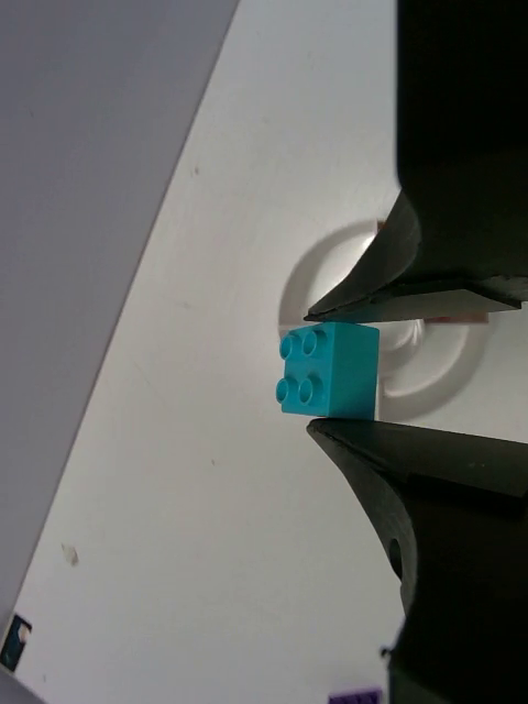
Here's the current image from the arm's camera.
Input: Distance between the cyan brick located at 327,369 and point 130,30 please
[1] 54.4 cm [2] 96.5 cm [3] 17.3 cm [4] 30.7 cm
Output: 4
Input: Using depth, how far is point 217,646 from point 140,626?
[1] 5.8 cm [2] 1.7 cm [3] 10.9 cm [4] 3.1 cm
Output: 3
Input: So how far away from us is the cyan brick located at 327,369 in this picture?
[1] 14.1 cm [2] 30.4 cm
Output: 1
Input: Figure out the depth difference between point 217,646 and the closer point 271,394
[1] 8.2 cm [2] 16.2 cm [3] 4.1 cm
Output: 1
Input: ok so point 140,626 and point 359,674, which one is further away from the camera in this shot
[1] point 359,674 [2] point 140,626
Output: 2
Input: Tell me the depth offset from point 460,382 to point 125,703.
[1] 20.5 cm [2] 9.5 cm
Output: 1
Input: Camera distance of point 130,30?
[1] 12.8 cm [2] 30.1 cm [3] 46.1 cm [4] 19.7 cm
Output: 2
